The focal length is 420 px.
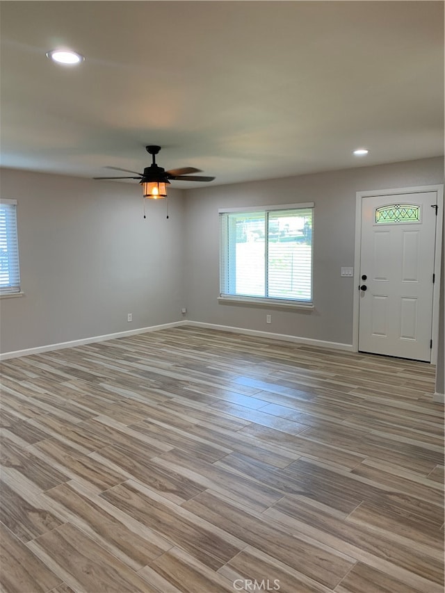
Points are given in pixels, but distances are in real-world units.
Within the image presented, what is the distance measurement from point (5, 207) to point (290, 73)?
4525mm

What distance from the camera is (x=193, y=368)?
209 inches

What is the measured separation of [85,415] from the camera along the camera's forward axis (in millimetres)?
3865

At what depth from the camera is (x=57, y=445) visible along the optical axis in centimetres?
328

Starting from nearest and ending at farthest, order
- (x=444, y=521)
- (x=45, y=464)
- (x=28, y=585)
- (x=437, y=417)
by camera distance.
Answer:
(x=28, y=585) → (x=444, y=521) → (x=45, y=464) → (x=437, y=417)

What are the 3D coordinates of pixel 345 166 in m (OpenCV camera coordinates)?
(1.66, -1.75, 5.64)

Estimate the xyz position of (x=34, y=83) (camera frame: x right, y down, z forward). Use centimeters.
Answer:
(-120, -136, 267)

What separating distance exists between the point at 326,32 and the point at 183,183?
16.5 ft

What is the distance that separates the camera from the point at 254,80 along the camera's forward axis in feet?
8.68

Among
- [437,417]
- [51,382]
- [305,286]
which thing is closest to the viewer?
[437,417]

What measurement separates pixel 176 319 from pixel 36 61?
19.5 ft

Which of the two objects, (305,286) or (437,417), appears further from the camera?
(305,286)

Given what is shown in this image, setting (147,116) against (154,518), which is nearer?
(154,518)

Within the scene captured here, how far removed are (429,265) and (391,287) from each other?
55 cm

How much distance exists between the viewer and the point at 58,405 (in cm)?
410

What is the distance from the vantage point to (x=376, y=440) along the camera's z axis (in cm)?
331

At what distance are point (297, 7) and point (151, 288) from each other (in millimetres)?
5996

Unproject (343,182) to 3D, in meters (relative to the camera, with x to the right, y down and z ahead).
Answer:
(1.70, -1.59, 5.85)

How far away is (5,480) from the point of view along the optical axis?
9.18ft

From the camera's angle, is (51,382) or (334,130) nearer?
(334,130)

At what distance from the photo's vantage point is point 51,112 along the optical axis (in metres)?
3.26

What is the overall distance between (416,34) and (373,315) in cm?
414

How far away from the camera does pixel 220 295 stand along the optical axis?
7.58 m
